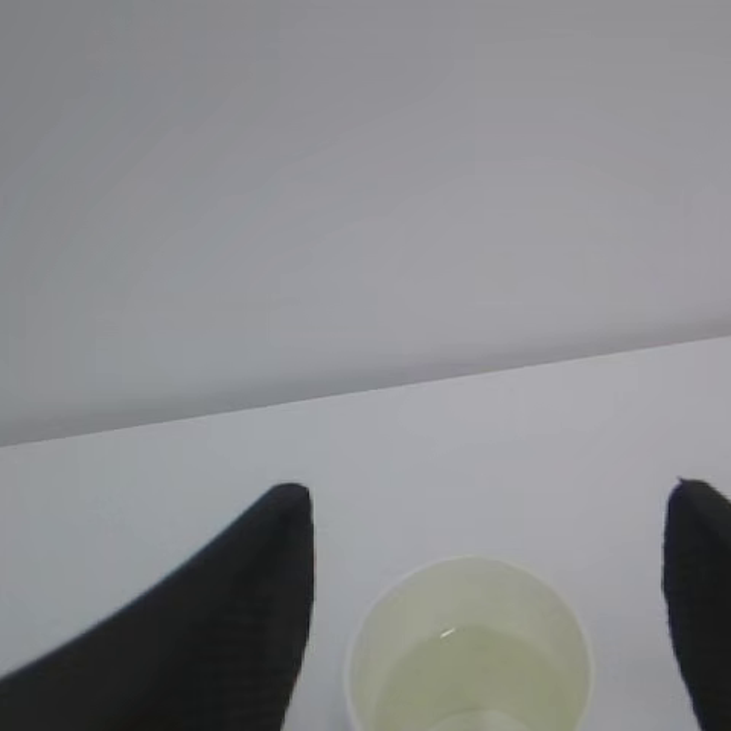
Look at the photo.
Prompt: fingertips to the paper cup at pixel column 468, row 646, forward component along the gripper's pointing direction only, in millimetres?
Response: 98 mm

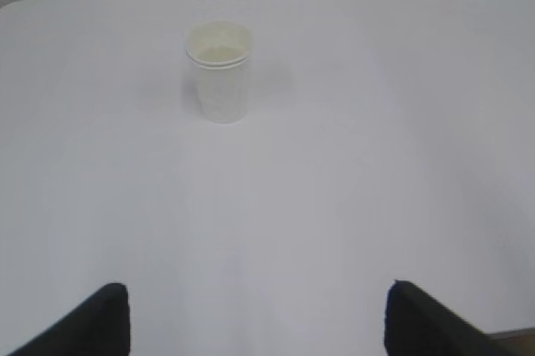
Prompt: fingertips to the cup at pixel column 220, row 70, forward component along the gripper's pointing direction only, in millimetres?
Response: 314 mm

